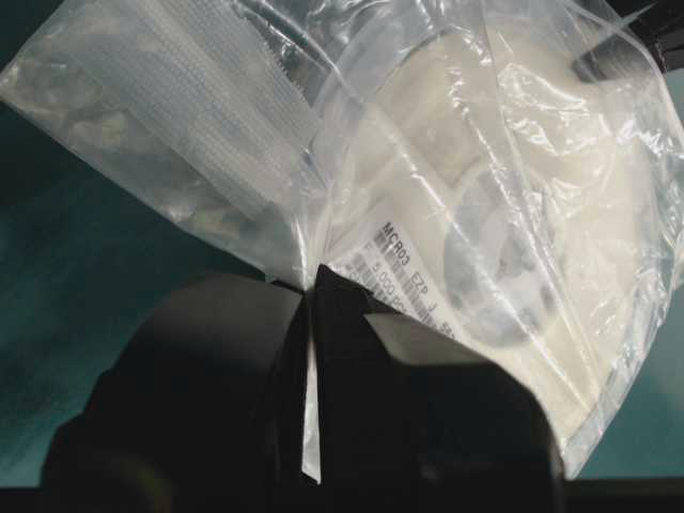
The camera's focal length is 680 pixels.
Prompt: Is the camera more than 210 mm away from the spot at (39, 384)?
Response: No

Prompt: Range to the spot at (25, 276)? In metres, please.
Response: 0.13 m

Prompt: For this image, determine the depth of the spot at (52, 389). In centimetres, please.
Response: 13 cm

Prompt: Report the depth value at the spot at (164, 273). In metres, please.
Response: 0.15 m

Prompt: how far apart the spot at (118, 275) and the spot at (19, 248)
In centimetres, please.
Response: 2 cm

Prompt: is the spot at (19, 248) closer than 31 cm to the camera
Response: Yes

